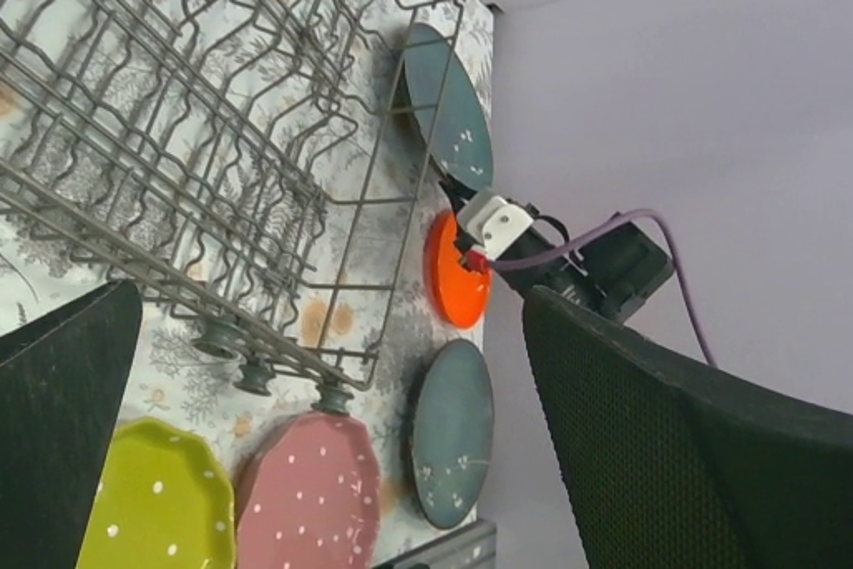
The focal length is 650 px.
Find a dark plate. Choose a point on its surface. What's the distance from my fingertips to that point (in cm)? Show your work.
Where the fingertips would meet: at (326, 295), depth ≈ 14.9 cm
Dark plate: at (450, 442), depth ≈ 77.1 cm
Forward = object depth - fingertip depth = 77.1 - 14.9 = 62.2 cm
Right of the fingertips ≈ 14.2 cm
Down from the fingertips ≈ 24.9 cm
Straight-line distance = √(forward² + right² + down²) = √(62.2² + 14.2² + 24.9²) = 68.5 cm
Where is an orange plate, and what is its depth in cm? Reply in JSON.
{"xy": [457, 289], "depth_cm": 80.3}
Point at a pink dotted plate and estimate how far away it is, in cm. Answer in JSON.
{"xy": [306, 491], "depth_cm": 55.4}
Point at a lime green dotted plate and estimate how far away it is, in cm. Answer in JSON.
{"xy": [158, 541], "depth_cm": 42.9}
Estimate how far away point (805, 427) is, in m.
0.069
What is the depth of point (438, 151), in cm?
74.7
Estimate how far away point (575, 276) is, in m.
0.589
